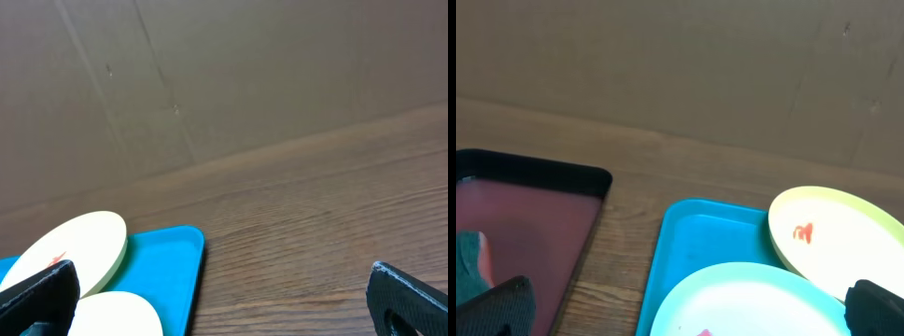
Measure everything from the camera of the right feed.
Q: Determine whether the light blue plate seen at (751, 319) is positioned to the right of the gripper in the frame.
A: Yes.
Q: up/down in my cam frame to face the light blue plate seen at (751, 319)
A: Down.
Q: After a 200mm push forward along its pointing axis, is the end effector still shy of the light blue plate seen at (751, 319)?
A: No.
